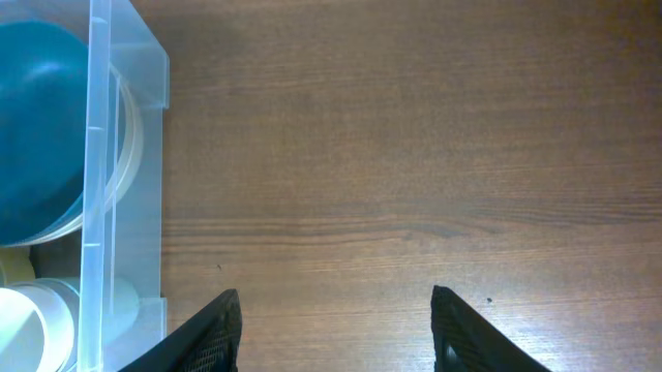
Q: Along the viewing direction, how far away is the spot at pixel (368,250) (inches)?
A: 13.8 inches
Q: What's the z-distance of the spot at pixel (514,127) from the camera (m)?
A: 0.365 metres
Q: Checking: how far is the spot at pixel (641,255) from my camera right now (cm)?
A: 34.5 centimetres
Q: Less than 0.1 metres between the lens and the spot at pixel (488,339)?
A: yes
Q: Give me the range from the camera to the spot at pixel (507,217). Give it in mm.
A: 352 millimetres
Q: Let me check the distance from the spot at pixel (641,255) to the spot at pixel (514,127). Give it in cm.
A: 18.4 centimetres
